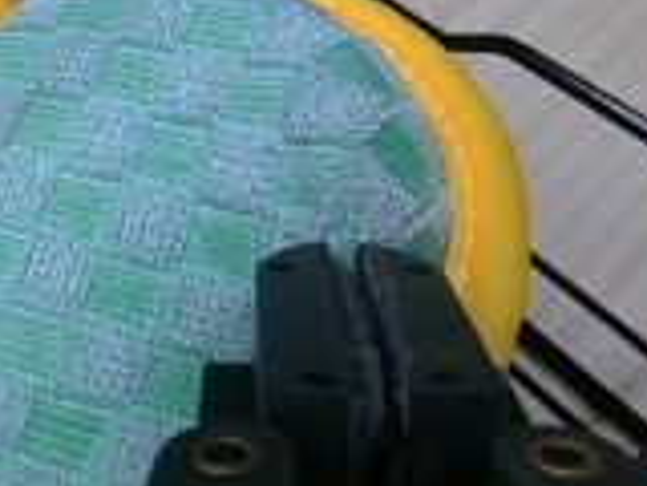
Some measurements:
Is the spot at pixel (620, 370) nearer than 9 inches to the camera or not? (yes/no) Yes.
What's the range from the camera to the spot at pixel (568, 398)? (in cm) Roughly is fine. 17 centimeters.
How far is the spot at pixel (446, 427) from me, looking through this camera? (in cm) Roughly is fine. 8 centimeters.
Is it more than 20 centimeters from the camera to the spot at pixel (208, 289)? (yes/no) No.
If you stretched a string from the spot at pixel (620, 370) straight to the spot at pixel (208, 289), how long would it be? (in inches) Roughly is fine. 4 inches.
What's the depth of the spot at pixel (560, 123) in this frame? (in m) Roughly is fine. 0.21 meters.
